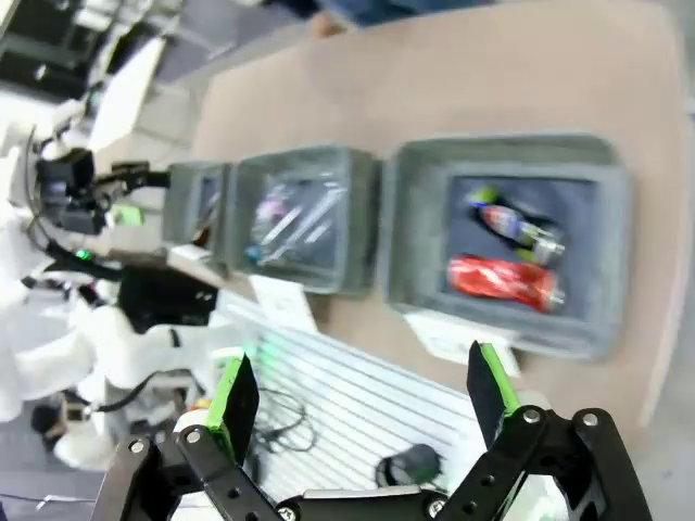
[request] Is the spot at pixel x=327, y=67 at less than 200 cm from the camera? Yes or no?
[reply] Yes
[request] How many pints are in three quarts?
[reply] Six pints
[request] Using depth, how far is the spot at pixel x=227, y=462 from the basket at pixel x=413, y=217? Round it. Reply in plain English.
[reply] The distance from the spot at pixel x=227, y=462 to the basket at pixel x=413, y=217 is 48 cm.
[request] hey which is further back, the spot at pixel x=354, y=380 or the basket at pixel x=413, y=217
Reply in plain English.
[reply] Comparing how far the spot at pixel x=354, y=380 and the basket at pixel x=413, y=217 are from the camera, the farther is the spot at pixel x=354, y=380.
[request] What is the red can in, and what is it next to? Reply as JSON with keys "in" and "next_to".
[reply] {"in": "gray bin", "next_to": "dark multicolored can"}
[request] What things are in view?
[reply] Bins, crushed cans, table, robot arm, gripper, cables, white labels
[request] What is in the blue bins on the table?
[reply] The bins are gray, not blue, and they hold crushed cans and clear plastic-looking items.
